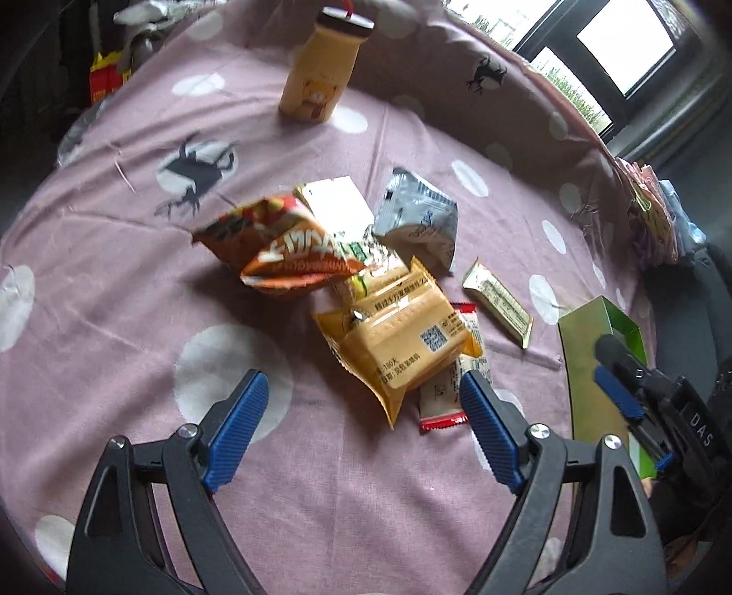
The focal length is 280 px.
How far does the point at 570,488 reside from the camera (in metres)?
0.190

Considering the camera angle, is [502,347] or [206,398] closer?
[206,398]

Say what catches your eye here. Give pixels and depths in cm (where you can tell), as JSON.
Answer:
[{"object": "grey pack", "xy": [421, 219], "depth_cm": 20.9}, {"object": "red-and-white pack", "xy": [444, 403], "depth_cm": 18.1}, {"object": "gold bar", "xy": [498, 301], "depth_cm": 24.6}, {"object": "pink dotted cloth", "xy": [114, 298]}, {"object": "yellow pack", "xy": [403, 338], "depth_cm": 16.0}, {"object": "orange pack", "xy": [279, 247], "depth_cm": 13.0}]

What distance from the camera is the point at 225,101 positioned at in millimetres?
226

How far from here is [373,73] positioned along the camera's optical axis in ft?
1.195

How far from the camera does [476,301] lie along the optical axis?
247 millimetres

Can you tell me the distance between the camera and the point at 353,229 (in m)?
0.203

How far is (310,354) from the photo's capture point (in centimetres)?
16.5

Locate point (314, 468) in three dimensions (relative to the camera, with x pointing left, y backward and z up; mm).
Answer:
(29, -134, -94)

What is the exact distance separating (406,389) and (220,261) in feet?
0.459

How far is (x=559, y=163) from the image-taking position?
1.500 ft

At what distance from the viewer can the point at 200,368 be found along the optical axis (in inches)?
5.20

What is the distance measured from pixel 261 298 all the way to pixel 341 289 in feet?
0.173

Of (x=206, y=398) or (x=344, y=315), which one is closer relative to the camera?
(x=206, y=398)

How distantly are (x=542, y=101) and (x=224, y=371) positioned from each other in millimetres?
685

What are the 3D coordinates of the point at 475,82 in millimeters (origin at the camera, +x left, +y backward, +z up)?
(-198, -371, 397)

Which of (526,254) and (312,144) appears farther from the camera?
(526,254)

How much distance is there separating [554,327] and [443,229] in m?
0.205
